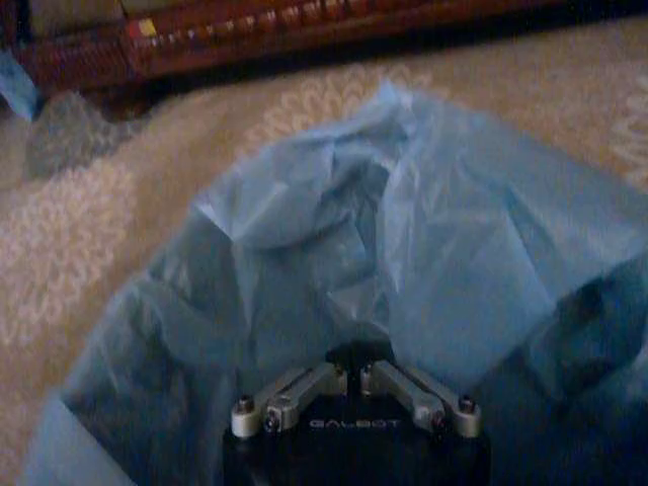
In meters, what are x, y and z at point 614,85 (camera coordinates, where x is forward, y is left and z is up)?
(0.505, -0.441, 0.191)

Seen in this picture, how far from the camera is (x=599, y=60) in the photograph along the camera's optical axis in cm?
53.7

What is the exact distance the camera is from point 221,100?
722 mm

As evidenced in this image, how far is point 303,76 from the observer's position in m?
0.696

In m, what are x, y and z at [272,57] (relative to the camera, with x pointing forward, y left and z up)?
(0.761, 0.129, 0.337)

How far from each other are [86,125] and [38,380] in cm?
53.1

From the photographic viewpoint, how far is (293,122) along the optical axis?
2.069 feet

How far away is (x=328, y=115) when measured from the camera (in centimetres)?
61.9

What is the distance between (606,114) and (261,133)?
560 mm

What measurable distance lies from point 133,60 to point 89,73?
0.106m

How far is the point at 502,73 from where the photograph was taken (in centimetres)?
57.4

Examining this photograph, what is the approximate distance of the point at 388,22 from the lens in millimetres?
556

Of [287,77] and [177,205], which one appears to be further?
[287,77]

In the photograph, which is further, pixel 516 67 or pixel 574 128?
pixel 516 67

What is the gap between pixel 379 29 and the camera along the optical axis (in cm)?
56.7

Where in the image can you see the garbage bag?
[405,263]

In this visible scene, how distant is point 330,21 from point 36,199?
0.656 metres

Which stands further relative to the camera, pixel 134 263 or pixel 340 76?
pixel 340 76
